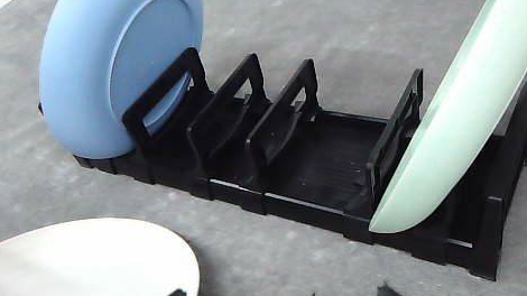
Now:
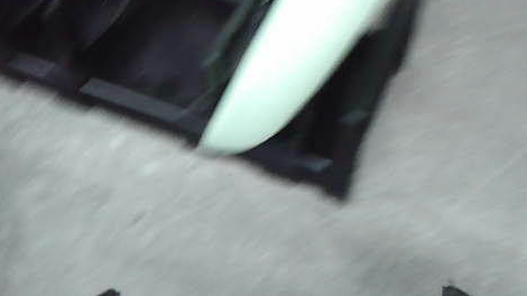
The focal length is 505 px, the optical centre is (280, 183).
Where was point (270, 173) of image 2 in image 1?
[422, 254]
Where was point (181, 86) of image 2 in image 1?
[338, 190]
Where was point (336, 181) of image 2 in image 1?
[485, 255]
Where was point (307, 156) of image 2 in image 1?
[457, 236]
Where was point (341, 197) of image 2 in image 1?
[492, 271]
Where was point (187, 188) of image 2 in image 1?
[352, 269]
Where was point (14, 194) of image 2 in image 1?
[215, 279]
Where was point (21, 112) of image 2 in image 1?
[216, 218]
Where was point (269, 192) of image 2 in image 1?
[424, 270]
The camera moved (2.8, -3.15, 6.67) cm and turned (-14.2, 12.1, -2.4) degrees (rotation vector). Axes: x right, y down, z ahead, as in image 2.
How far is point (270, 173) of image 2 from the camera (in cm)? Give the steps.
Same point in image 1: (422, 254)
Lens distortion: small
With the camera's turn undone = (422, 254) rotated by (14.2, -12.1, 2.4) degrees = (311, 131)
Shift in y = 131 − 173 = -42 px
Pixels from centre = 131 − 183 = -52 px
Depth = (focal length × move down − pixels from centre × move ahead) ÷ shift = (505 × (-3.15) − (-52) × 6.67) ÷ (-42) = (-1590.75 − (-346.84)) ÷ (-42) = -1243.91 ÷ (-42) = 29.6 cm
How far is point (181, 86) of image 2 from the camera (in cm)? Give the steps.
Same point in image 1: (338, 190)
Lens distortion: small
With the camera's turn undone = (338, 190) rotated by (14.2, -12.1, 2.4) degrees = (233, 63)
Shift in x = 233 − 181 = 52 px
Pixels from centre = 233 − 280 = -47 px
Depth = (focal length × move right − pixels from centre × move ahead) ÷ shift = (505 × 2.8 − (-47) × 6.67) ÷ 52 = (1414 − (-313.49)) ÷ 52 = 1727.49 ÷ 52 = 33.2 cm
